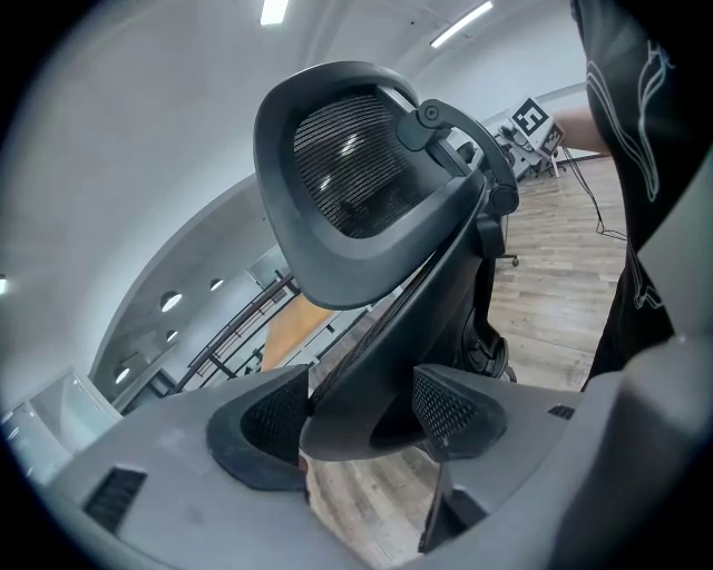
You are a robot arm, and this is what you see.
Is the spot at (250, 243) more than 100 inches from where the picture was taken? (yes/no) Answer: yes
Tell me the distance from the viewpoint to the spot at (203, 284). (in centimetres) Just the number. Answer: 441.2
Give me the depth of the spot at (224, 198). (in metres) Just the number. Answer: 1.460
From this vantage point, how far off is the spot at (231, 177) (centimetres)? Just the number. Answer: 139.1
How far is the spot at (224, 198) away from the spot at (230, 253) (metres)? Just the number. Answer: 4.335
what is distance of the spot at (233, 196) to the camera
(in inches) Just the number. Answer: 61.3
